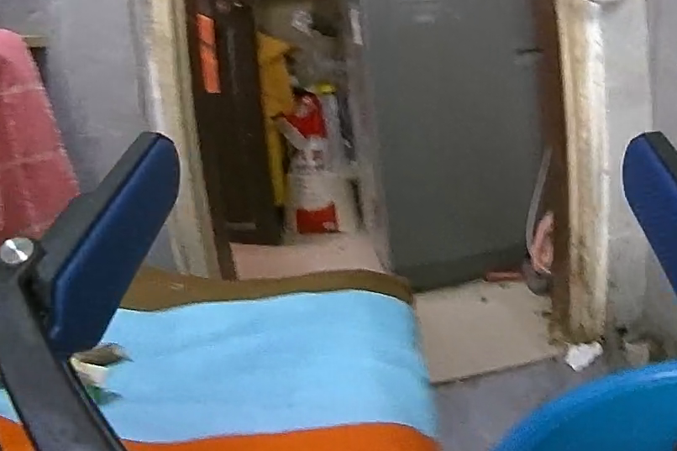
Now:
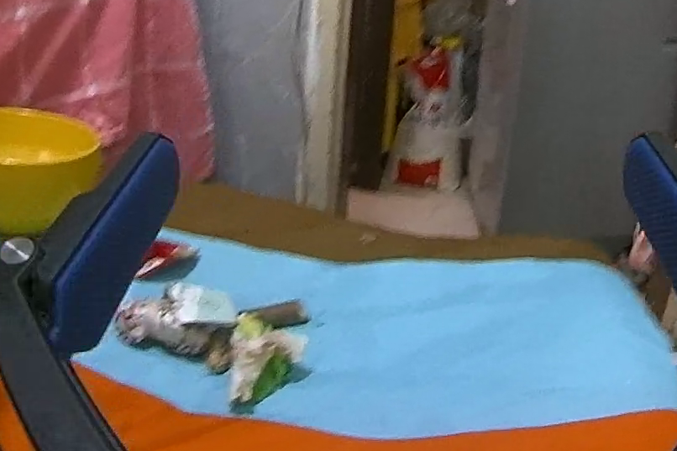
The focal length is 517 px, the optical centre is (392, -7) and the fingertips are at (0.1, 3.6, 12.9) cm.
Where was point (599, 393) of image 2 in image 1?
[326, 407]
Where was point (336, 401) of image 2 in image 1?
[126, 415]
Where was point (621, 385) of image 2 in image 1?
[348, 401]
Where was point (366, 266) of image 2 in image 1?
[172, 311]
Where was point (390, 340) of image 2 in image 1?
[179, 367]
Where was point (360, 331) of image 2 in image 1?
[159, 362]
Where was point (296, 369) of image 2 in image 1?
[105, 394]
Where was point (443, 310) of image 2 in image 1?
[227, 340]
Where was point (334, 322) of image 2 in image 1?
[141, 357]
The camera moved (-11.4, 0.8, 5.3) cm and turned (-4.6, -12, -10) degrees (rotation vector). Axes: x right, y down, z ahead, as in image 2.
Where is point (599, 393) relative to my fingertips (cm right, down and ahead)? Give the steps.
Match in image 1: (326, 407)
Lens distortion: too large to triangulate
Depth by eye ≈ 16.2 cm
Right of the camera ≈ 9.1 cm
Down from the camera ≈ 17.6 cm
Offset = (right, down, depth) − fingertips = (9.1, 17.6, 16.2) − (0.1, 3.6, 12.9) = (9.0, 14.0, 3.3) cm
Between the fingers? no
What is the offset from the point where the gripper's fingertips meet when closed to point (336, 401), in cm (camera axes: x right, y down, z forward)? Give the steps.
Match in image 1: (126, 415)
Lens distortion: too large to triangulate
Depth by eye ≈ 17.9 cm
Right of the camera ≈ -2.6 cm
Down from the camera ≈ 18.5 cm
Offset = (right, down, depth) − fingertips = (-2.6, 18.5, 17.9) − (0.1, 3.6, 12.9) = (-2.7, 14.9, 5.0) cm
Between the fingers? no
